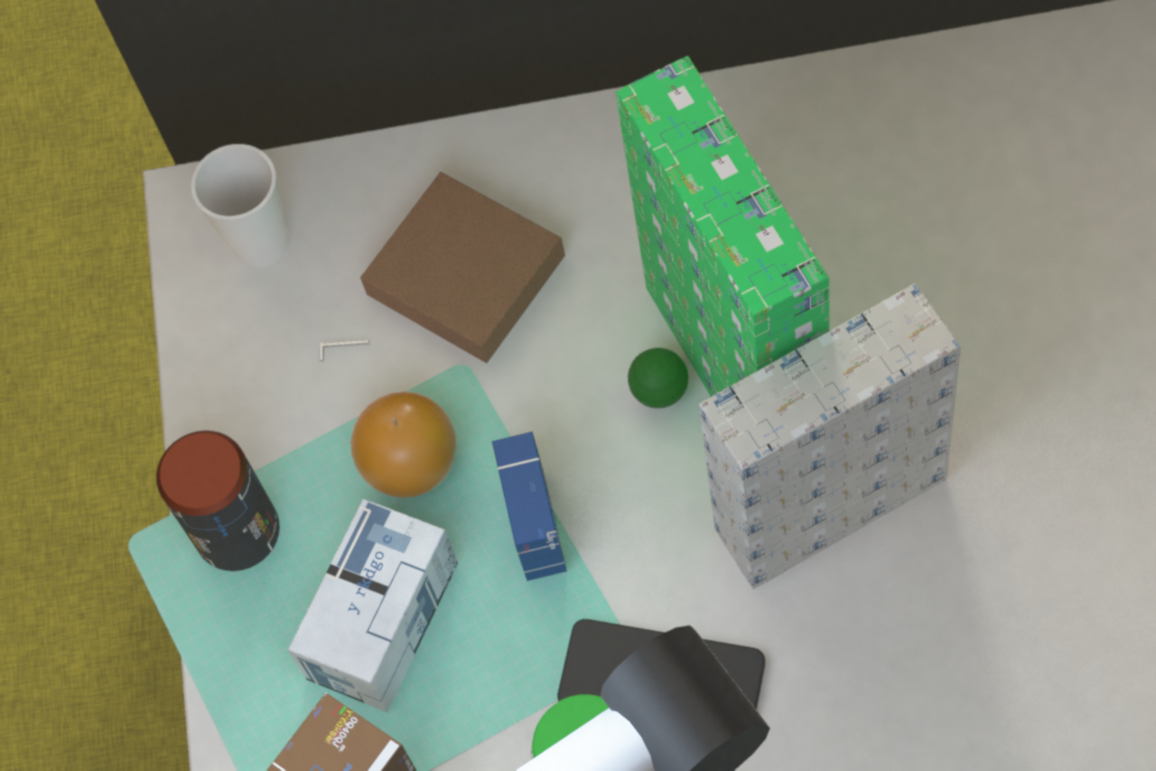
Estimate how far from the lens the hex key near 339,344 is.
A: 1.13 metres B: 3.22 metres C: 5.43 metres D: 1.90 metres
D: 1.90 metres
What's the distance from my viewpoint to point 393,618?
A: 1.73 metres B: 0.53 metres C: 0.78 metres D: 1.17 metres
A: 1.73 metres
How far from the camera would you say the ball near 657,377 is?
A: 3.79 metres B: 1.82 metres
B: 1.82 metres
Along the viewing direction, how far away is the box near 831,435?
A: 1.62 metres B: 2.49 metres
A: 1.62 metres
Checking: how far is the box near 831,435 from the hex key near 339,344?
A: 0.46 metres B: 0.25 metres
A: 0.46 metres
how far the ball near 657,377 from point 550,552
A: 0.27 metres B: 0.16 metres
B: 0.16 metres
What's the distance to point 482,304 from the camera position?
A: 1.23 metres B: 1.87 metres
B: 1.87 metres
